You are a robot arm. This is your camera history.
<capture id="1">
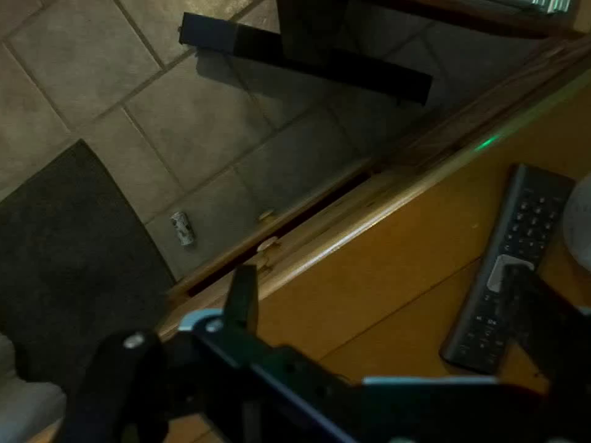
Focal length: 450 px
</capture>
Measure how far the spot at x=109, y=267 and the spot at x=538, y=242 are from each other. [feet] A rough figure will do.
around 4ft
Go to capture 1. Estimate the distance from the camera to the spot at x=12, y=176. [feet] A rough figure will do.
around 4ft
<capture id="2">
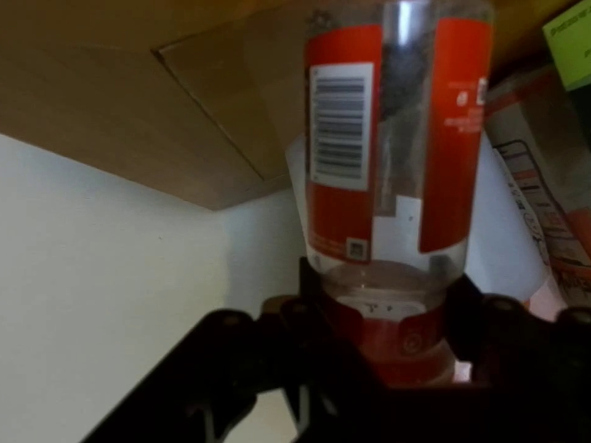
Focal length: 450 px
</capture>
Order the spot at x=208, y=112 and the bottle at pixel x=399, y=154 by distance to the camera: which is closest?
the bottle at pixel x=399, y=154
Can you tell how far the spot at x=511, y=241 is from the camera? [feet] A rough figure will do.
around 1ft
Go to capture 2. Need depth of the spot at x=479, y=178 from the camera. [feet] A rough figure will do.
around 1ft
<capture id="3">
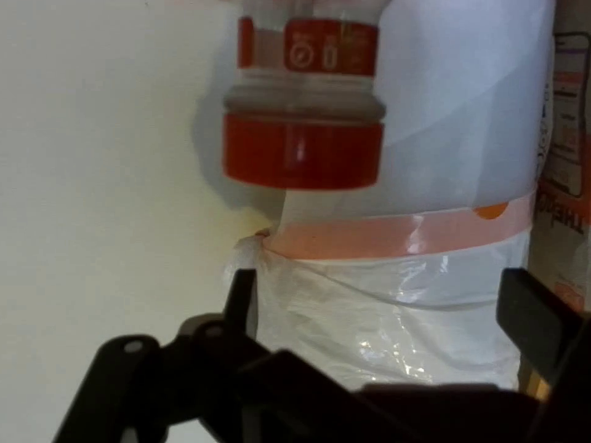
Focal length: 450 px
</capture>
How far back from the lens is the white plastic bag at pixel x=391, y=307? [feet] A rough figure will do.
around 1ft
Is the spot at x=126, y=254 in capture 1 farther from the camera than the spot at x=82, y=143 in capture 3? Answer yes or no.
yes
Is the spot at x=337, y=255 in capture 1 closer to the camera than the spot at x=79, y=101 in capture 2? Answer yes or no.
no
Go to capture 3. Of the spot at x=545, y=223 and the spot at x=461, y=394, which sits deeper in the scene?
the spot at x=545, y=223
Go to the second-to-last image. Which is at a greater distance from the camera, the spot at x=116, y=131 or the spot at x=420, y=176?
the spot at x=116, y=131
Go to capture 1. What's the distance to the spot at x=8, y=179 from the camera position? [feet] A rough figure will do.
around 4ft
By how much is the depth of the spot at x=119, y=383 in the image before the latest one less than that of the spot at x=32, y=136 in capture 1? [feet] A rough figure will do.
2ft
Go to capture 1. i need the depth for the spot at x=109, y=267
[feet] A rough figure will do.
around 4ft
